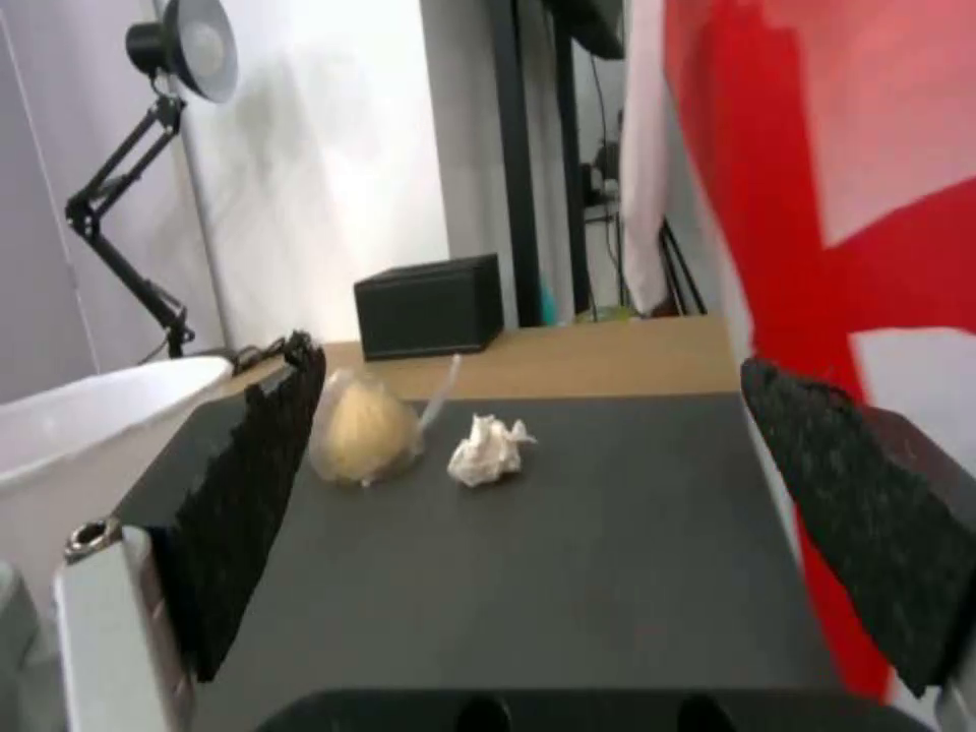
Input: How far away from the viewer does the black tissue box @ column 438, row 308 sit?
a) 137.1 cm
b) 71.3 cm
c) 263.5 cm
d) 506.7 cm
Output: b
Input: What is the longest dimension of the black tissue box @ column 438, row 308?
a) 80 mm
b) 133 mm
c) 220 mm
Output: c
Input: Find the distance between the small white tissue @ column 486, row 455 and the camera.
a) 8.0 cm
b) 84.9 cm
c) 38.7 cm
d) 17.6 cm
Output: c
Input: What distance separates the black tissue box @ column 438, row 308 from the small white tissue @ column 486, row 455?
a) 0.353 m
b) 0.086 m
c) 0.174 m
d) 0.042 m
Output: a
